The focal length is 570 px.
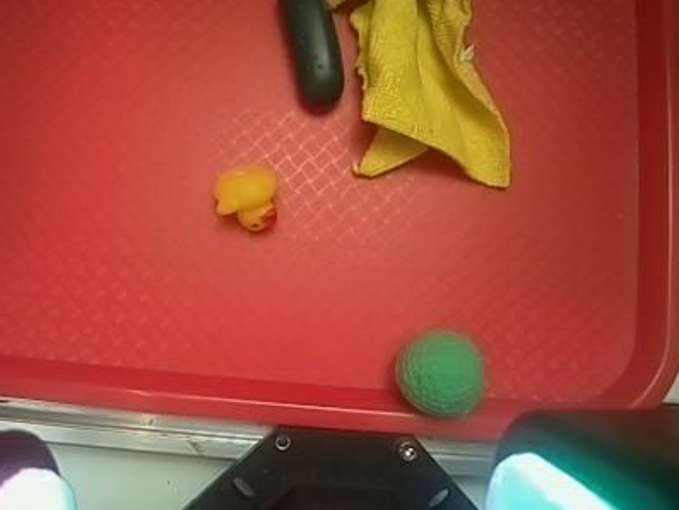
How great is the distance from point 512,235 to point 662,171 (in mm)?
86

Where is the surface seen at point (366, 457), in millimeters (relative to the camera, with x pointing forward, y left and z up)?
(269, -14, -96)

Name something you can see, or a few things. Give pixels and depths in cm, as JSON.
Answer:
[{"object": "red tray", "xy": [86, 300], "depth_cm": 27.3}, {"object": "crumpled yellow cloth", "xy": [428, 52], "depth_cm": 29.8}, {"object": "plastic pickle", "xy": [310, 41], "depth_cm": 28.5}, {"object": "pale green dimpled ball", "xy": [442, 373], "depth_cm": 26.6}, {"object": "small yellow rubber duck", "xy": [248, 199], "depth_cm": 27.6}]

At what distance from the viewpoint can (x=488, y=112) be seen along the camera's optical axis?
0.297 m

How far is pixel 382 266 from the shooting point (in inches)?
11.64

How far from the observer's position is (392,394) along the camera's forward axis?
0.285m

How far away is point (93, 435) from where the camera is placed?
26.8 centimetres

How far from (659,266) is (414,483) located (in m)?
0.168

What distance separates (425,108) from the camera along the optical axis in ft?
0.954

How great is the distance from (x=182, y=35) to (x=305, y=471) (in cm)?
23.2

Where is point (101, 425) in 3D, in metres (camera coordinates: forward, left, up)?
(0.270, 0.118, -0.086)

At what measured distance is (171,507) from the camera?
27.1 cm

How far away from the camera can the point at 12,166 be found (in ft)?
0.902

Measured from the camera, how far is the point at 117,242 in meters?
0.279

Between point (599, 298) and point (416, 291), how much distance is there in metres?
0.097
